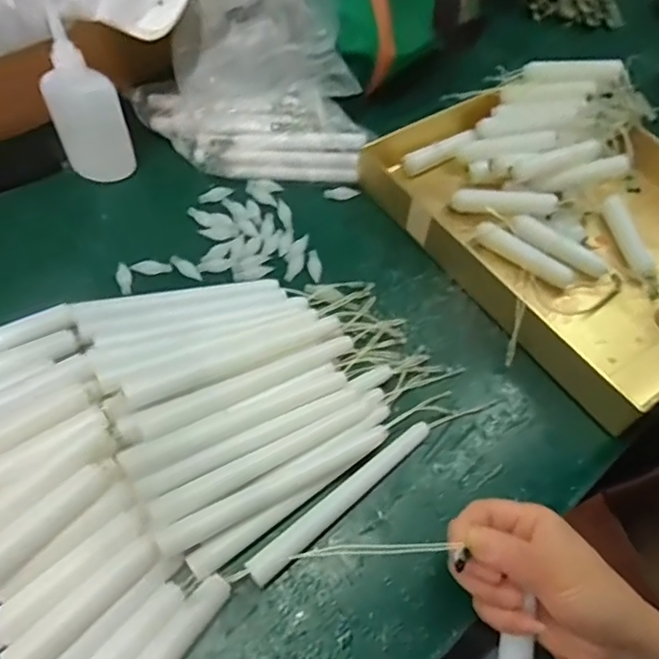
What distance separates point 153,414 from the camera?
1.146ft

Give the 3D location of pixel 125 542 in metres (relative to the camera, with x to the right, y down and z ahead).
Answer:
(-0.117, 0.123, 0.324)

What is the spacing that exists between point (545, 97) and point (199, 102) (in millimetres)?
324

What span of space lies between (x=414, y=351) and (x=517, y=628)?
0.200 meters

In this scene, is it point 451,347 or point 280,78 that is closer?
point 451,347

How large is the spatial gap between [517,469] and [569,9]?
1.972 feet

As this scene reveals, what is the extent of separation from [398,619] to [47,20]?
46.3 centimetres

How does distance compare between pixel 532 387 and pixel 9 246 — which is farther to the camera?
pixel 9 246

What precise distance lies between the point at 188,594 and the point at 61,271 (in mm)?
275

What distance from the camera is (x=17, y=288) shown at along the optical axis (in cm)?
45.0

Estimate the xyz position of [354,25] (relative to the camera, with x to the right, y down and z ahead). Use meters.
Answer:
(0.023, -0.265, 0.514)

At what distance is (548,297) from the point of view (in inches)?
18.48

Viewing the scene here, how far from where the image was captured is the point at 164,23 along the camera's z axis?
461mm

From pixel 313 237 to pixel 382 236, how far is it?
0.199ft

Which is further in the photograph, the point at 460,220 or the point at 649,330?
the point at 460,220

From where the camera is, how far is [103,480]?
32.7 centimetres

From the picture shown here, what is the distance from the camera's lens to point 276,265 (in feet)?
1.537

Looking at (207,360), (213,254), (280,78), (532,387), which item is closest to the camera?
(207,360)

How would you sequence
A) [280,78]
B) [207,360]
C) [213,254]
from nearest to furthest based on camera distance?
[207,360]
[213,254]
[280,78]

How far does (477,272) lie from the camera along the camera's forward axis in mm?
444

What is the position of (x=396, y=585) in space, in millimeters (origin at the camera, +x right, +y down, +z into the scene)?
(41, 157, 337)

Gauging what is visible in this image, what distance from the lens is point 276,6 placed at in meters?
0.525

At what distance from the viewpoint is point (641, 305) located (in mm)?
469
